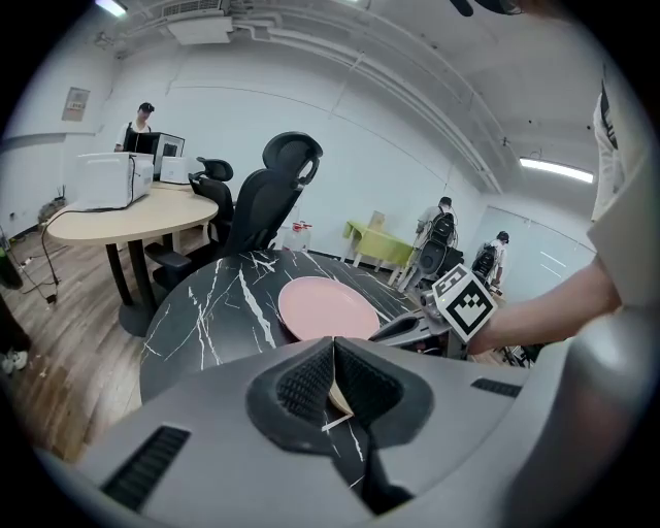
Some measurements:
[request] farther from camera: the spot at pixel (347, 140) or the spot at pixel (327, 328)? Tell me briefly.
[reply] The spot at pixel (347, 140) is further.
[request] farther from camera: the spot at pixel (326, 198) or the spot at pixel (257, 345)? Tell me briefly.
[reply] The spot at pixel (326, 198) is further.
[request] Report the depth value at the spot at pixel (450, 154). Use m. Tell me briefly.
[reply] It's about 2.15 m away.
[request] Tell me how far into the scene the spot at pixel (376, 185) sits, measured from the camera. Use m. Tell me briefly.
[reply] Somewhere near 2.21 m.
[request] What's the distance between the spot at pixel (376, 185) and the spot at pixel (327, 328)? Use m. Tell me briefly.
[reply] The distance is about 2.43 m.
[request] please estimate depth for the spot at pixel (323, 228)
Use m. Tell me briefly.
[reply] 2.35 m, roughly.
